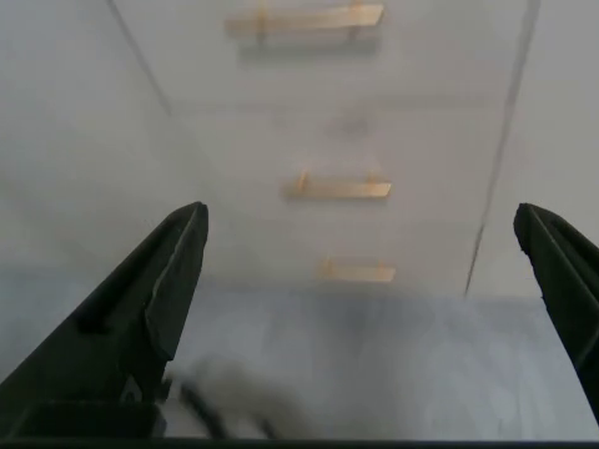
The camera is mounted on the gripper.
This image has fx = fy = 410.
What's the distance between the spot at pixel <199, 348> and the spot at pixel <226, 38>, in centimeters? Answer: Close to 65.2 cm.
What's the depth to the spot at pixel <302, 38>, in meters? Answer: That's 0.410 m.
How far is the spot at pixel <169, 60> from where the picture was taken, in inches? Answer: Its depth is about 18.2 in.
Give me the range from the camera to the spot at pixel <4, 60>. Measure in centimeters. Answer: Somewhere near 50.4 cm.
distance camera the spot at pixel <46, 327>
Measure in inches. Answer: Somewhere near 39.8 in.
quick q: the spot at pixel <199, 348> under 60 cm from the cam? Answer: no
